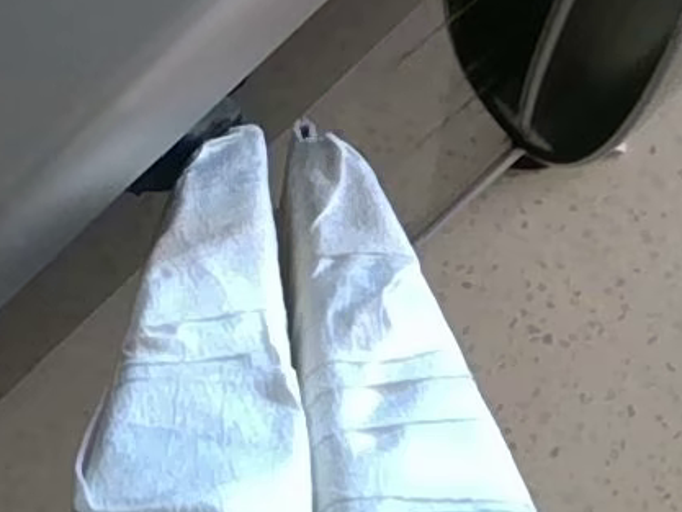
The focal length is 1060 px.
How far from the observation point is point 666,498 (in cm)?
35.4

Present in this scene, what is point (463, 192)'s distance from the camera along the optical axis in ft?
1.199

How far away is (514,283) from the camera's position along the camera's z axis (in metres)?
0.363

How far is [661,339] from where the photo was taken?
0.360 metres

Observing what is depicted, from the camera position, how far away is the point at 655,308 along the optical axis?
0.361 metres

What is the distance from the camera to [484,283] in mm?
364

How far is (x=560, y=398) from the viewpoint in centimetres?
35.8

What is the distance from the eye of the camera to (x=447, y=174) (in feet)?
1.194

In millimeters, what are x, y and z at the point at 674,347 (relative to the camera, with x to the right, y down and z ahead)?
(105, 29, 360)

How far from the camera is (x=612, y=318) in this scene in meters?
0.361
